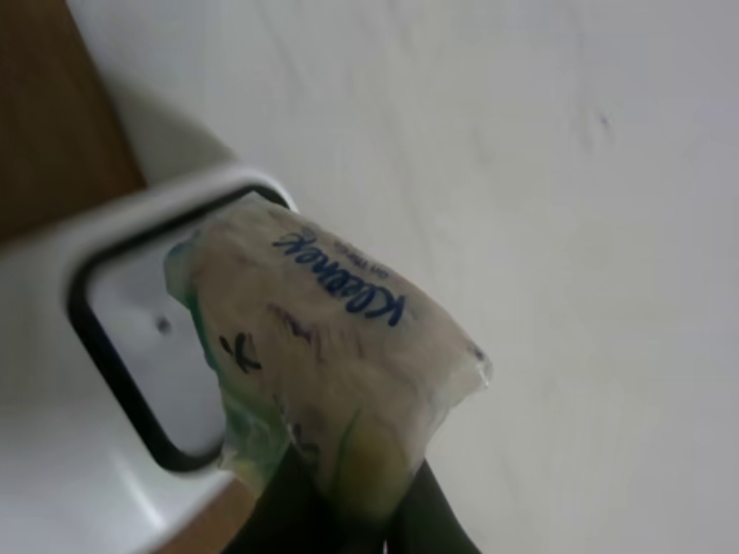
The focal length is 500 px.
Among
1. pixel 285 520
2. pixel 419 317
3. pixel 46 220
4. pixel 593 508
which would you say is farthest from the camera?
pixel 593 508

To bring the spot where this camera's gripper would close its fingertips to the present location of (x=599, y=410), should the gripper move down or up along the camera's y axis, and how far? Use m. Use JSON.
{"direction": "down", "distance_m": 0.024}

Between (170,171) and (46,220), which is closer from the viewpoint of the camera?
(46,220)

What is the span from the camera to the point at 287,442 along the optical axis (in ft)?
0.281

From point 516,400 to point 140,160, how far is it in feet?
0.728

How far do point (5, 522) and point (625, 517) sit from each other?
24.4 cm

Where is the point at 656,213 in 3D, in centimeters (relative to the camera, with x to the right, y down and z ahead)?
(11.0, -2.4, 19.5)

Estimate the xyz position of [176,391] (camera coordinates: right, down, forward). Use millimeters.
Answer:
(-59, 35, 149)

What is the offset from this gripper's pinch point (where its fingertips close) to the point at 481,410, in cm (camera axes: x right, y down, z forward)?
(5.7, 2.8, 14.3)

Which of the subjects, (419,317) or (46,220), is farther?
(46,220)

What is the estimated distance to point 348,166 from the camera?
0.737 ft

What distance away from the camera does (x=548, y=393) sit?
0.742 ft

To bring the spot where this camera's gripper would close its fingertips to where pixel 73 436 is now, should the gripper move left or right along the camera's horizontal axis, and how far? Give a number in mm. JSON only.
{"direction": "left", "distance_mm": 73}

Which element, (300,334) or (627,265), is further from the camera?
(627,265)

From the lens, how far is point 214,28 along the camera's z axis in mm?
226

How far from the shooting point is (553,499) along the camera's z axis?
0.785 ft

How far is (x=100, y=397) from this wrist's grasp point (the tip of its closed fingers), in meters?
0.076

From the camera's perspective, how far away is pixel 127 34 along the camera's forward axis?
23.9 cm

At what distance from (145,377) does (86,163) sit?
0.132 metres

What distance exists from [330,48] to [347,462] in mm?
189

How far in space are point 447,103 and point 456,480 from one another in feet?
0.590

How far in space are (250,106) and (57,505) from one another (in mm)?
175

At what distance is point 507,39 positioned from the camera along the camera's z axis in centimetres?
19.3

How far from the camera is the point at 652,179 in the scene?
7.56 inches

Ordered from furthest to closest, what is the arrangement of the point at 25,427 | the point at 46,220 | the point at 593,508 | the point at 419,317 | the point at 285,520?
the point at 593,508 > the point at 46,220 > the point at 25,427 > the point at 419,317 > the point at 285,520

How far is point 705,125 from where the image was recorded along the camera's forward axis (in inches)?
7.19

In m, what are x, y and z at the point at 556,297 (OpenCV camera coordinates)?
(0.079, 0.009, 0.214)
